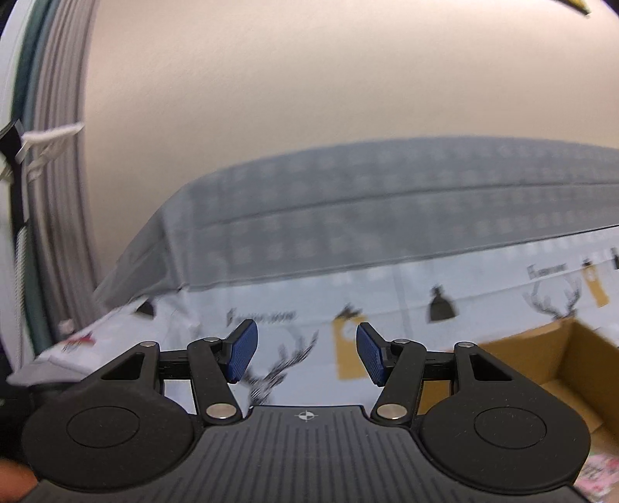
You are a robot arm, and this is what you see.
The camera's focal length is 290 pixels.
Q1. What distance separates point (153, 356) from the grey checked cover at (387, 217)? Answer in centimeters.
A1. 51.4 cm

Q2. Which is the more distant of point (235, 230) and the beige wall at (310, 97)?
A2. the beige wall at (310, 97)

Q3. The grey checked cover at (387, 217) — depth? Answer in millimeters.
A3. 539 mm

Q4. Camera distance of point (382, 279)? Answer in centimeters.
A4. 51.5 cm

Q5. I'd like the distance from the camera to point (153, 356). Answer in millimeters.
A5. 79 mm

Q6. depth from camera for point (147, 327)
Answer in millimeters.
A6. 452 mm

